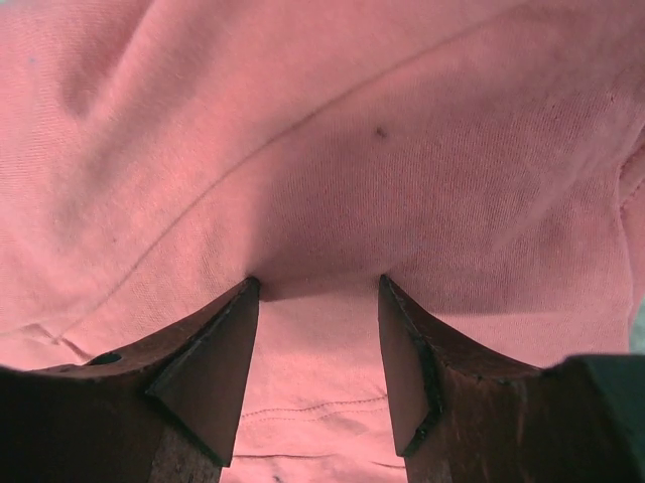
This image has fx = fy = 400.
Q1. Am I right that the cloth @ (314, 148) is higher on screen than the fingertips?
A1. Yes.

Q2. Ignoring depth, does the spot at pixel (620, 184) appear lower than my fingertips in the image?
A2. No.

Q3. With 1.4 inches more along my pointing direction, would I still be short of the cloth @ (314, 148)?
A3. No.

